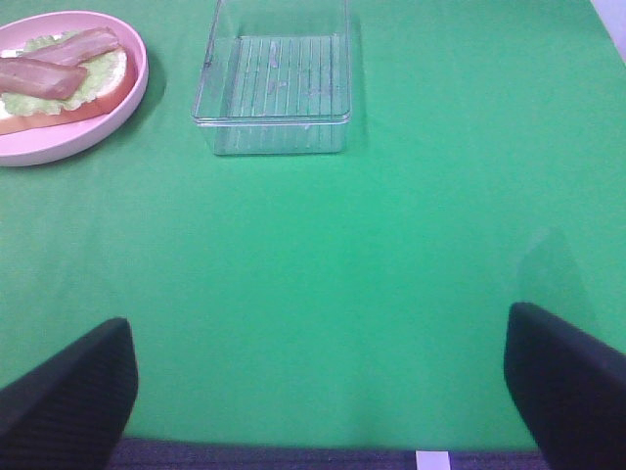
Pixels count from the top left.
What's the lateral misalignment of the pink plate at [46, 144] relative to the jaws?
a: 23.5 cm to the right
b: 23.5 cm to the left
b
Along the direction of approach, how far does the pink plate lie ahead of the tips?
a: 68.4 cm
b: 34.7 cm
b
